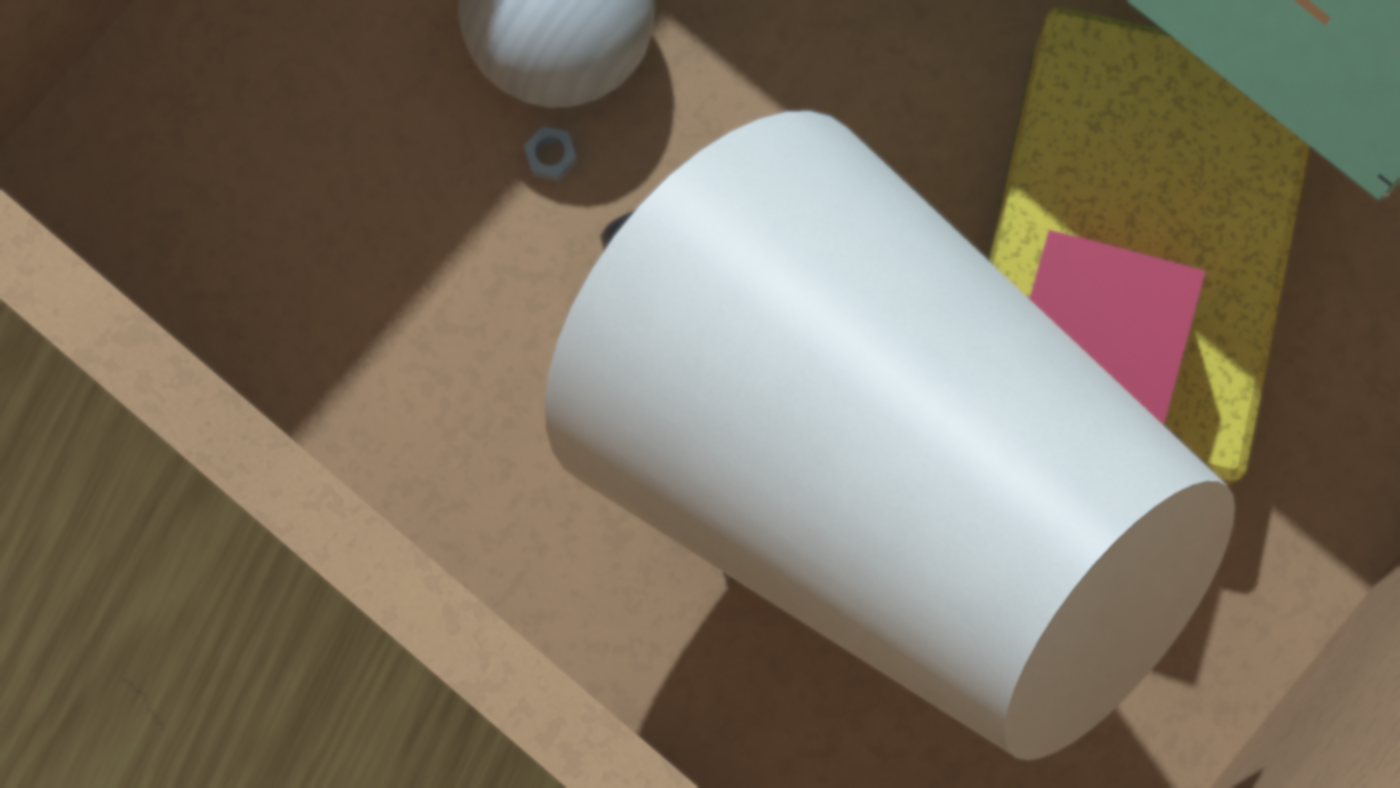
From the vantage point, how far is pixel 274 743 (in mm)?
537

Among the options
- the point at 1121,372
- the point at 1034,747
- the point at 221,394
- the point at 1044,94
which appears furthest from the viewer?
the point at 1044,94

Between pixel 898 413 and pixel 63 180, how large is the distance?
21.5cm

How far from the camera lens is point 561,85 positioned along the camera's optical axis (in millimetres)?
527

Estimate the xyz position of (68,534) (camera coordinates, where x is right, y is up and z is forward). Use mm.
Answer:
(-130, -29, 544)

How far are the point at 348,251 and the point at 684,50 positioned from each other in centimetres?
8.2

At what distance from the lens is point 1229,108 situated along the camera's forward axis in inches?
20.58

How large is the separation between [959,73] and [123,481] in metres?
0.194

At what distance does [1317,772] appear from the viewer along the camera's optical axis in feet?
1.431

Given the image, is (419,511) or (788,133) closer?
(788,133)

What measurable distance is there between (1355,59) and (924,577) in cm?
11.6

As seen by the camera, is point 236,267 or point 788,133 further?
point 236,267

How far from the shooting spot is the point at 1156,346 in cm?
48.3

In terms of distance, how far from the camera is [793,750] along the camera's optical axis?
53.2 cm

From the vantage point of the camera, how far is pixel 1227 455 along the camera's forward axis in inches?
20.13

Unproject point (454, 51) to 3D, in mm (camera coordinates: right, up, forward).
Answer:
(-52, 72, 557)

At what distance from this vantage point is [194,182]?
553 mm

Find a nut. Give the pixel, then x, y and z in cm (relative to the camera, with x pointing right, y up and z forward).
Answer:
(546, 138), at (-3.2, 5.3, 55.0)
